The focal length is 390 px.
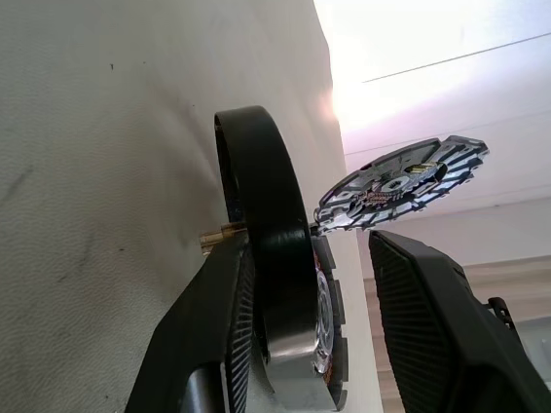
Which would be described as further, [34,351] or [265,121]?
[265,121]

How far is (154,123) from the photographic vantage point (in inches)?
4.91

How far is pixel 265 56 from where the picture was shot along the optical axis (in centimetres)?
28.7

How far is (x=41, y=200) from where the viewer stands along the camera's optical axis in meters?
0.08

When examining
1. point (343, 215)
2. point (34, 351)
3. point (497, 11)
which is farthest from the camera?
point (497, 11)

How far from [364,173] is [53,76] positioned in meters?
0.12

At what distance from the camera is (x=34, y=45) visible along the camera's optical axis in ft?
0.28

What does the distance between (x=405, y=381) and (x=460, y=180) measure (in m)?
0.16

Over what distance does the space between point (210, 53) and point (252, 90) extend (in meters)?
0.06

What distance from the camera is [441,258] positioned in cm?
7.9

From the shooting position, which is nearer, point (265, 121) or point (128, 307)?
point (128, 307)

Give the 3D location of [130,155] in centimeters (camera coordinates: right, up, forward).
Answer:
(-4.2, 1.5, 11.0)

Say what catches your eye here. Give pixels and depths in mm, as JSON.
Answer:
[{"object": "rotor", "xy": [275, 265], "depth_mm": 108}]

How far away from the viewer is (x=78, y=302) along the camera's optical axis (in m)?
0.08

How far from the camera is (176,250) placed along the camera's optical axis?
4.79 inches

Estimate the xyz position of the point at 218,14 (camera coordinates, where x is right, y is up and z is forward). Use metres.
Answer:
(-0.031, 0.103, 0.204)

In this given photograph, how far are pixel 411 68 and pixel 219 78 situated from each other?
32.33 inches

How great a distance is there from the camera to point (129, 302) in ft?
0.32
